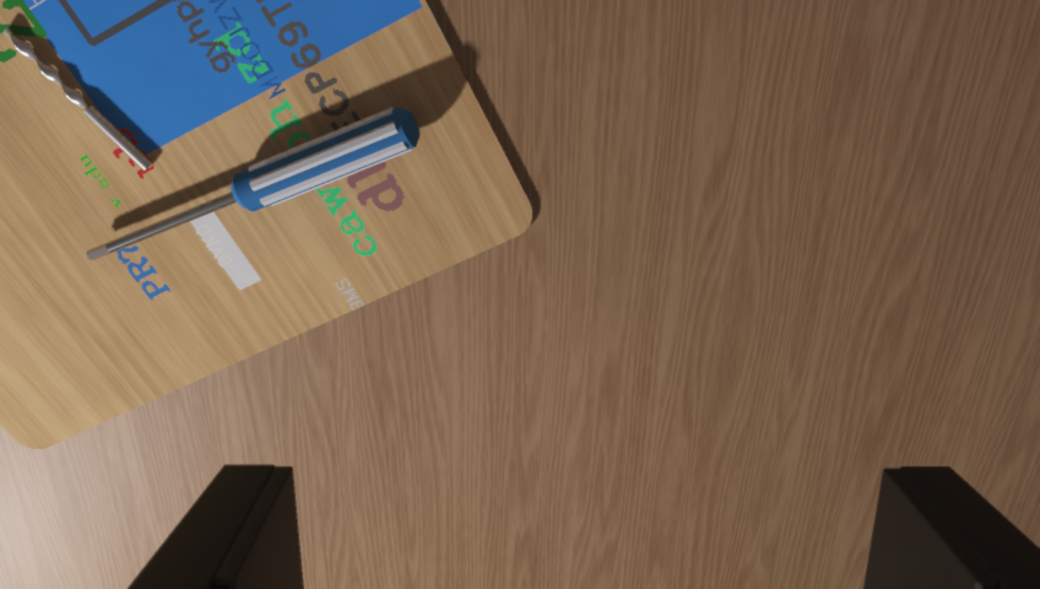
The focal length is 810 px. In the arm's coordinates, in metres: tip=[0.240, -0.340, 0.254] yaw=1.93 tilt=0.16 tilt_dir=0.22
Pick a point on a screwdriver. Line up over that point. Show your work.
Screwdriver: at (297, 171)
Where the gripper would land: (554, 116)
Offset right in the picture ≈ -0.097 m
Offset up in the picture ≈ -0.016 m
Picture right, in the arm's axes = (cos(yaw), sin(yaw)) = (cos(1.93), sin(1.93)) = (-0.352, 0.936)
Picture up, in the arm's axes = (-sin(yaw), cos(yaw)) = (-0.936, -0.352)
Move = offset right · picture right + offset up · picture up = -0.097 · (-0.352, 0.936) + (-0.016) · (-0.936, -0.352) = (0.049, -0.085) m
Goal = tip + move = (0.240, -0.340) + (0.049, -0.085) = (0.289, -0.425) m
Length of the move = √(0.049² + (-0.085)²) = 0.098 m
Lined up to begin with (within 0.02 m)? 0.098 ≥ 0.02, so no
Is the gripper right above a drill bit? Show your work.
Drill bit: at (81, 102)
Where the gripper would land: (554, 116)
Offset right in the picture ≈ -0.180 m
Offset up in the picture ≈ 0.005 m
Picture right, in the arm's axes = (cos(yaw), sin(yaw)) = (cos(1.93), sin(1.93)) = (-0.352, 0.936)
Picture up, in the arm's axes = (-sin(yaw), cos(yaw)) = (-0.936, -0.352)
Move = offset right · picture right + offset up · picture up = -0.180 · (-0.352, 0.936) + 0.005 · (-0.936, -0.352) = (0.059, -0.170) m
Goal = tip + move = (0.240, -0.340) + (0.059, -0.170) = (0.299, -0.510) m
Length of the move = √(0.059² + (-0.170)²) = 0.180 m
Lined up (within 0.02 m)? 0.180 ≥ 0.02, so no
